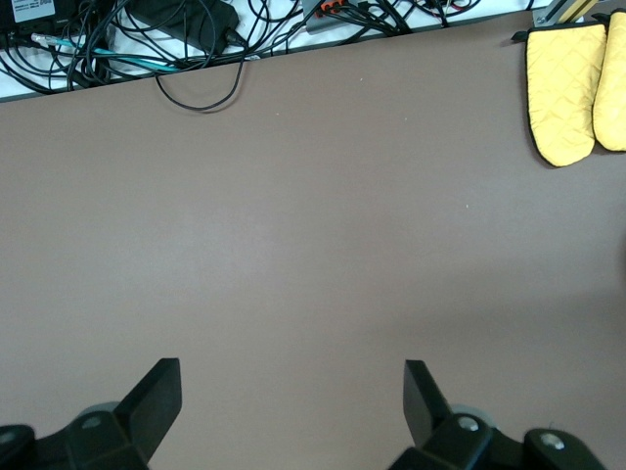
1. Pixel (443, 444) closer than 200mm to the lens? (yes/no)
yes
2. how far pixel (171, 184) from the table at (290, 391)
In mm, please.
404mm
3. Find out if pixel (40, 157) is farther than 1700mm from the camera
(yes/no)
no
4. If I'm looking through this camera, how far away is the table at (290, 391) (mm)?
625mm
